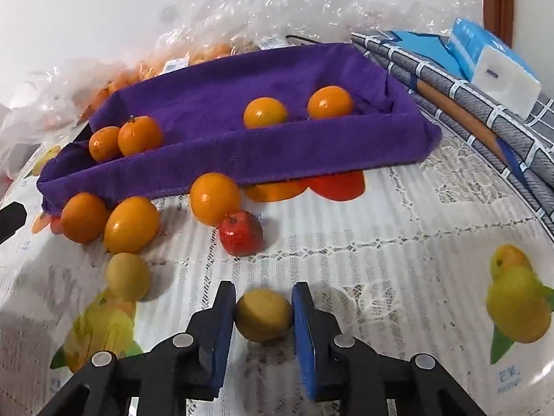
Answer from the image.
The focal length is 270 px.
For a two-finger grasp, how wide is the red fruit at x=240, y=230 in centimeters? 2.3 centimetres
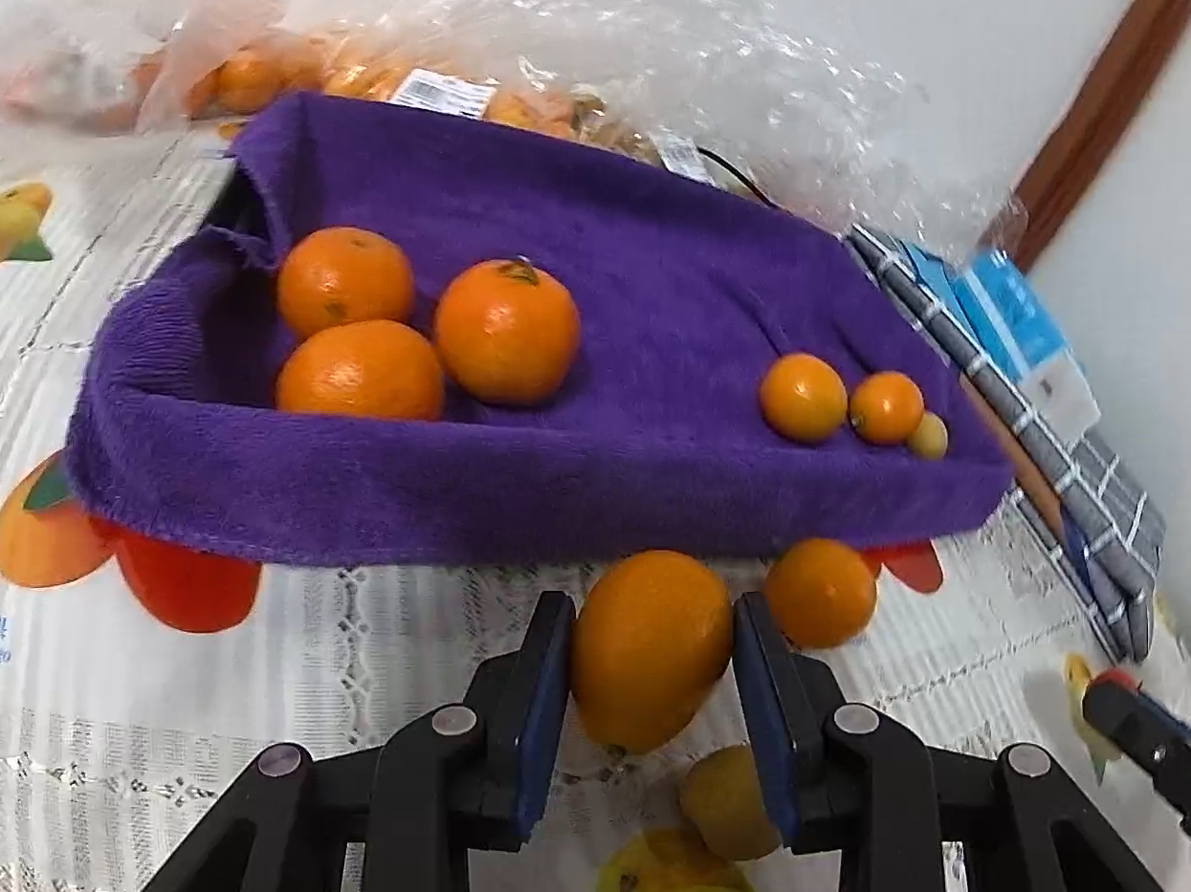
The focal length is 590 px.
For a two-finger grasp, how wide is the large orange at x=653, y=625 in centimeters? 2.9 centimetres
